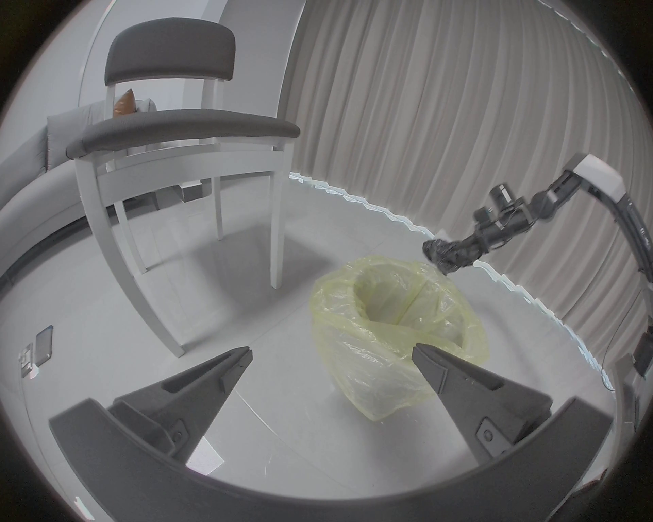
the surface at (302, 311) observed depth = 49.7 cm
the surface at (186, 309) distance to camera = 40.0 cm
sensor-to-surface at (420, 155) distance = 108.8 cm
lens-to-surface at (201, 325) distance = 38.1 cm
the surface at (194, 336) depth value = 35.3 cm
